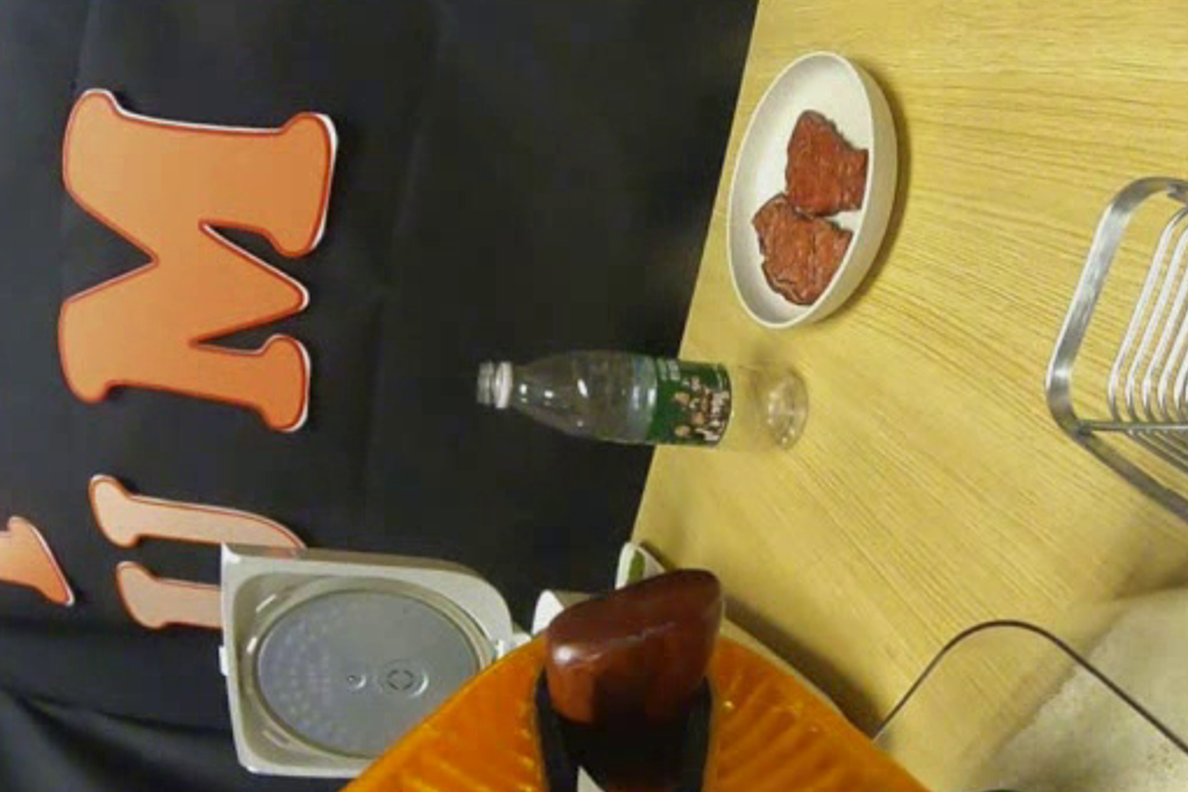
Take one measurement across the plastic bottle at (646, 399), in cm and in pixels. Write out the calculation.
Real span ≈ 22.0 cm
Opposite edges: (477, 384), (804, 414)
Span in pixels = sqrt((804 - 477)^2 + (414 - 384)^2) = 328 px
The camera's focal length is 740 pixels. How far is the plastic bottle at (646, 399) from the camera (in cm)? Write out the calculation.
Distance from the camera = focal length * real span / span in pixels = 740 * 22.0 / 328 = 49.6 cm
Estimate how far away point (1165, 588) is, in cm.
20.2
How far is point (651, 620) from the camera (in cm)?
10.2
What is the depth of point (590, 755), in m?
0.098
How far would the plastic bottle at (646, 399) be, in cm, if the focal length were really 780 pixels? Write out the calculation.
Distance from the camera = focal length * real span / span in pixels = 780 * 22.0 / 328 = 52.3 cm
